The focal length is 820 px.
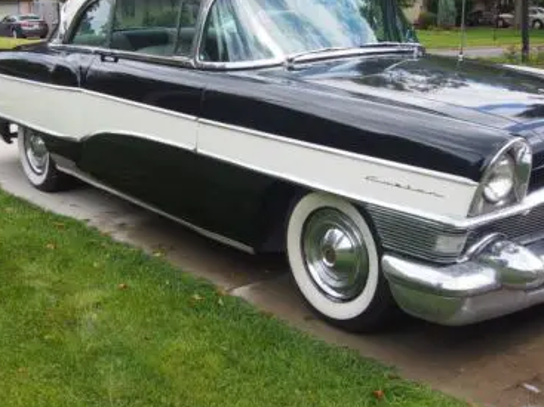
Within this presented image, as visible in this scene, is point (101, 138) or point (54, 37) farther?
point (54, 37)

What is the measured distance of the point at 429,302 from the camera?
128 inches

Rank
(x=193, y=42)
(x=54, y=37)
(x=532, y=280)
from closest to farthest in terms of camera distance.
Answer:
1. (x=532, y=280)
2. (x=193, y=42)
3. (x=54, y=37)

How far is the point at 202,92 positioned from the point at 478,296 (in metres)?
1.79

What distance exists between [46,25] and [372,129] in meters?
37.7

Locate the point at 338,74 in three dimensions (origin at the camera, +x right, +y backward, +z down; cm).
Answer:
(33, -414, -65)

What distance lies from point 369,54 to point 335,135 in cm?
127

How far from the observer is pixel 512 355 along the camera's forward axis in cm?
367

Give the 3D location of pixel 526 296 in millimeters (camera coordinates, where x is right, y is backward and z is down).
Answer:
(1036, -3369, 380)

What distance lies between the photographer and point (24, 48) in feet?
20.3

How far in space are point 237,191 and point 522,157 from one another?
1449mm

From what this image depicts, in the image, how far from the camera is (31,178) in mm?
6536

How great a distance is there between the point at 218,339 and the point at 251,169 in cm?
82

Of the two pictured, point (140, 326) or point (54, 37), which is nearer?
point (140, 326)

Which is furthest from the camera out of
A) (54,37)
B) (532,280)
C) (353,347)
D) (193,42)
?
(54,37)

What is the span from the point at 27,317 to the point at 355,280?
1583 mm

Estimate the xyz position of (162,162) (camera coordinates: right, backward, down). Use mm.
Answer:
(-607, -4534, -230)

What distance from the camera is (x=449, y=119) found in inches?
130

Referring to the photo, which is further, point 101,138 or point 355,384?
point 101,138

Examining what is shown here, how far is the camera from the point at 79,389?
3275 mm

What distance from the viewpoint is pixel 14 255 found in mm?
4811

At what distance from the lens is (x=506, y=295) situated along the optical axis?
3.32 m

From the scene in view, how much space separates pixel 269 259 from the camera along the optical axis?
4892 mm
